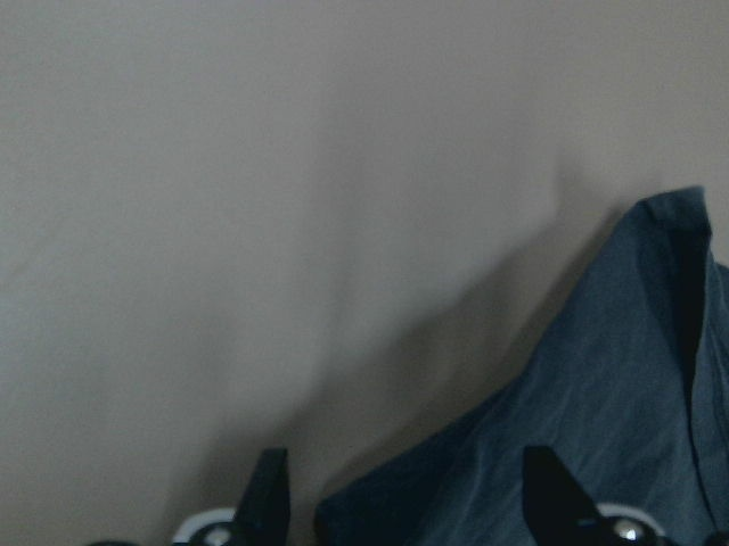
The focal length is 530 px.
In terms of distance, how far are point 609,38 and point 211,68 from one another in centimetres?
22.6

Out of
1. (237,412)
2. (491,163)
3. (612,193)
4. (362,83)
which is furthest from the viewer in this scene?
(612,193)

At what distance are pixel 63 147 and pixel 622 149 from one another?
270mm

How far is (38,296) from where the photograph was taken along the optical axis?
16.4 centimetres

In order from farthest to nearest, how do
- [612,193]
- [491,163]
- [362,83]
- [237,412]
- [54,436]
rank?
1. [612,193]
2. [491,163]
3. [362,83]
4. [237,412]
5. [54,436]

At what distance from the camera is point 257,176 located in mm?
198

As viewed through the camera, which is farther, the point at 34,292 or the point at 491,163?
the point at 491,163

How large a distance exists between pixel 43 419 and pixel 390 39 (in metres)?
0.20

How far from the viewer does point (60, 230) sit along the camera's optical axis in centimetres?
16.9

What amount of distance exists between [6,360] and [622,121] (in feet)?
1.00

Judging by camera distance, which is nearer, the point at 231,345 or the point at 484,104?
the point at 231,345

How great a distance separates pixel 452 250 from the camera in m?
0.24

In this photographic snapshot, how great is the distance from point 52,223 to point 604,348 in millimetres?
235

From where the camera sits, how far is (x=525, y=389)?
219mm

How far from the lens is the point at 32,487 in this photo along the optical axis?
156 millimetres

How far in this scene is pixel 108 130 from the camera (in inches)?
7.04

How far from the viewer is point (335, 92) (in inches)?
8.54

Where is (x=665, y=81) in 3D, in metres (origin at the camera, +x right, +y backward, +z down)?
(0.178, -0.312, -0.115)

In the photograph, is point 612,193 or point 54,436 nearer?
point 54,436

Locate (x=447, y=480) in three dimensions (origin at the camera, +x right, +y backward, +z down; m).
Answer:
(0.030, -0.196, 0.076)

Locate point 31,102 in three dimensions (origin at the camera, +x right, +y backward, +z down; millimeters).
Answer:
(-108, -171, -56)

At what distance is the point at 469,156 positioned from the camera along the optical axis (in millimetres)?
246

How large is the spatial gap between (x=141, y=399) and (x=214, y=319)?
0.03 m
